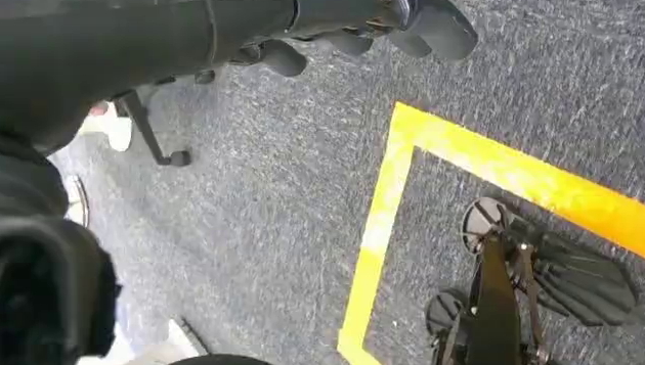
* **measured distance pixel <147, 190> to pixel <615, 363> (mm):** 1044
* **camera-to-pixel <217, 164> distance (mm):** 952
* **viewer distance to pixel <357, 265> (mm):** 768
